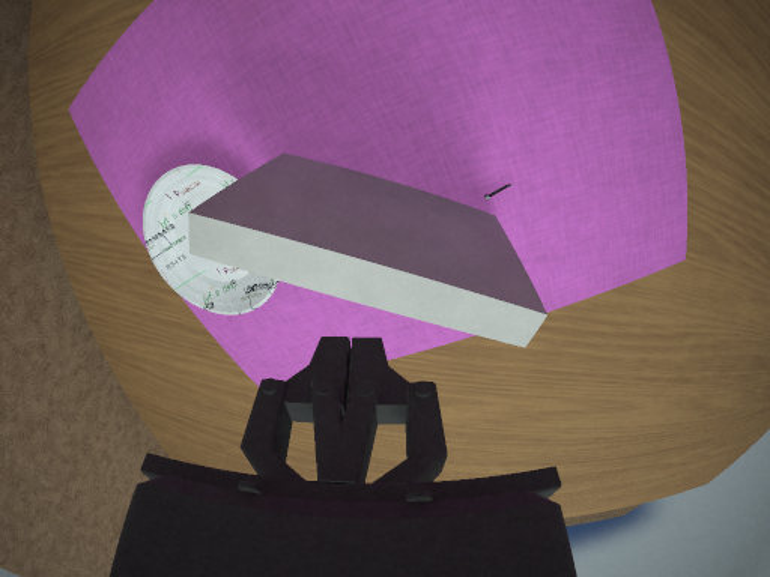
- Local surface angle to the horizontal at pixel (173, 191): 32 degrees
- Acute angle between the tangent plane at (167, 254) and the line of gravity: 58 degrees
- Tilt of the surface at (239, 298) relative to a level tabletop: 33 degrees
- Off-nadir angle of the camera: 34 degrees
